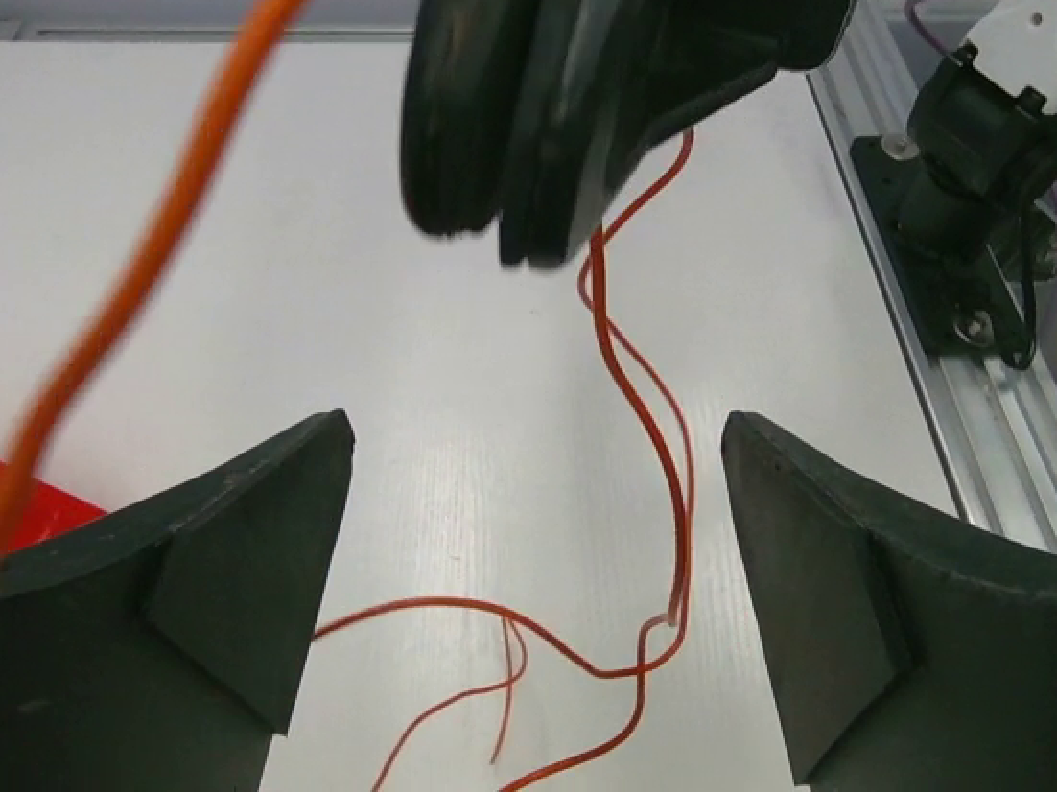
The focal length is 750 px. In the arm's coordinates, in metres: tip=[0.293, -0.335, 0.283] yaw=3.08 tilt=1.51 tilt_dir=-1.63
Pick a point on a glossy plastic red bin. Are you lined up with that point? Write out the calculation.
Glossy plastic red bin: pixel (54, 512)
Going straight down, the gripper lands at: (546, 693)
Offset right in the picture ~ -0.238 m
Offset up in the picture ~ 0.068 m
Picture right, in the arm's axes = (cos(yaw), sin(yaw)) = (cos(3.08), sin(3.08)) = (-0.998, 0.062)
Picture up, in the arm's axes = (-sin(yaw), cos(yaw)) = (-0.062, -0.998)
Move = offset right * picture right + offset up * picture up = -0.238 * (-0.998, 0.062) + 0.068 * (-0.062, -0.998) = (0.233, -0.083) m
Goal = tip + move = (0.293, -0.335) + (0.233, -0.083) = (0.526, -0.418) m
Distance to move = sqrt(0.233**2 + (-0.083)**2) = 0.247 m
Lined up (within 0.02 m)? 0.247 >= 0.02, so no
